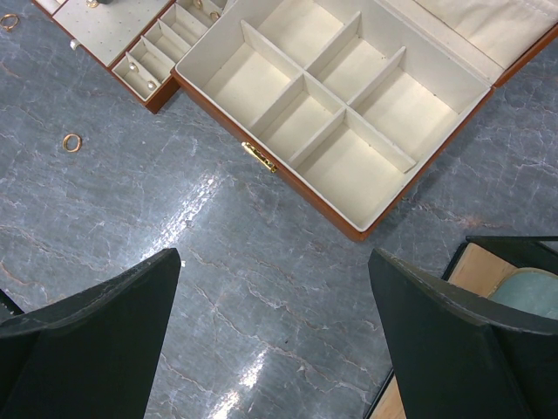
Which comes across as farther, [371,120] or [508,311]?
[371,120]

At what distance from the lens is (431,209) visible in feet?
1.100

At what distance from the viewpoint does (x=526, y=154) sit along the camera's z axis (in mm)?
333

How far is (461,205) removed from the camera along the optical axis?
33.3 cm

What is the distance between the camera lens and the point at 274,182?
1.149 ft

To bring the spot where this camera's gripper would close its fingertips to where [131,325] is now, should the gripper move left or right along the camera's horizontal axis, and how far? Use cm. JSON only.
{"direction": "left", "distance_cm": 4.2}

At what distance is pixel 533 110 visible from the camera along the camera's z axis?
1.106 feet

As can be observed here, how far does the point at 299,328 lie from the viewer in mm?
334

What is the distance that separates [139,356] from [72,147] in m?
0.339

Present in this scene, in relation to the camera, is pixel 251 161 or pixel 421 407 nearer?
pixel 421 407

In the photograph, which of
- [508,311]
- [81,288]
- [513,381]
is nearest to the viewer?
[513,381]

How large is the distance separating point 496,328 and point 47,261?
413mm

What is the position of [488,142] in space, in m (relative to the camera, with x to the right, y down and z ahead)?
(0.211, -0.067, 0.337)

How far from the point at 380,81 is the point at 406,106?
0.037 metres

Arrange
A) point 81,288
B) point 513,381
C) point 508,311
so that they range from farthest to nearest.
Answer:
point 81,288 > point 508,311 > point 513,381

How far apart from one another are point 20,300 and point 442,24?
19.36 inches

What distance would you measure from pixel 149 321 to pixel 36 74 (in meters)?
0.401

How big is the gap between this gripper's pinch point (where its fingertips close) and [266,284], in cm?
19.9

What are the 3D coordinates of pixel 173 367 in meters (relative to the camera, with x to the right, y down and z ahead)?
(-0.105, 0.157, 0.339)

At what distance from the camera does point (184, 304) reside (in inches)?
13.57

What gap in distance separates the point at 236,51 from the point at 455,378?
36.1 cm

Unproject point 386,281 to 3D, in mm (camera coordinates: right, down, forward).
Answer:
(41, 27, 128)

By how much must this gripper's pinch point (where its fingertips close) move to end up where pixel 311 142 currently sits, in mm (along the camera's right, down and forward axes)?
(33, -83, 166)

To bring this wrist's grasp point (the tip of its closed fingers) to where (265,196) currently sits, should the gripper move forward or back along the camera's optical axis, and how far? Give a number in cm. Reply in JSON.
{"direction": "forward", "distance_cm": 20.0}

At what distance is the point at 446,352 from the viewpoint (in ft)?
0.274

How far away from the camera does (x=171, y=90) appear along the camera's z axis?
0.360 metres
